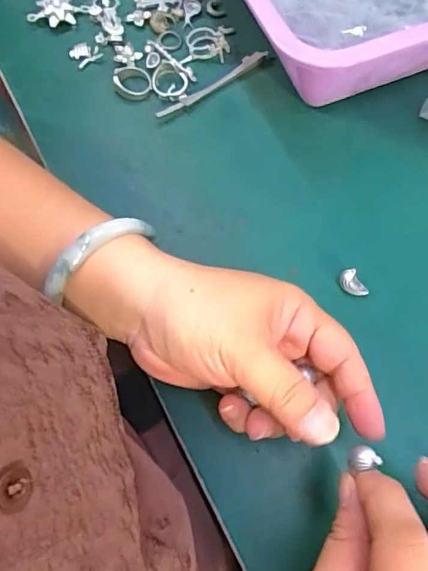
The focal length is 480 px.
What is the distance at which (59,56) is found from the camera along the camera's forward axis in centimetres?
37.6

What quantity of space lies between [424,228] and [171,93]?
21.2 cm

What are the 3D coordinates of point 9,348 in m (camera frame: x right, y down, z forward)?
(-0.072, 0.022, 0.188)

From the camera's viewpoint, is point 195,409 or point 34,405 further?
point 195,409

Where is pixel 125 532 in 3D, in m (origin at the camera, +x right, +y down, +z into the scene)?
(-0.029, 0.086, 0.182)

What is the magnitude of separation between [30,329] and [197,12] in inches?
12.02

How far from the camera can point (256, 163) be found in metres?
0.339

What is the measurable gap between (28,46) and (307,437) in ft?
1.167

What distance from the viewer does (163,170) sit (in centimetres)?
34.0

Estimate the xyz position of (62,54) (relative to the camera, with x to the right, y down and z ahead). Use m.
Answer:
(-0.113, -0.178, 0.376)

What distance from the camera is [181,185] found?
0.336 meters

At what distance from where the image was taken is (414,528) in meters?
0.173

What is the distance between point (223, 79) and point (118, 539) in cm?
30.6

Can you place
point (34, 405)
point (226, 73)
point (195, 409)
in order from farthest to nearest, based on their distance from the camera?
point (226, 73)
point (195, 409)
point (34, 405)

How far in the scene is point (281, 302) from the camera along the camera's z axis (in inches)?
8.91

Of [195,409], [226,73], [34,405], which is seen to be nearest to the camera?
[34,405]

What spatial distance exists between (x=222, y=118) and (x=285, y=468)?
24.2 centimetres

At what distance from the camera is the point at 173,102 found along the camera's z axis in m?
0.355

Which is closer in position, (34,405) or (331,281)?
(34,405)

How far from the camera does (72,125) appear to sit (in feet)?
1.167

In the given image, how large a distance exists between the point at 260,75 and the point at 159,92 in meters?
0.079

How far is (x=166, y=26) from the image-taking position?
1.240 ft
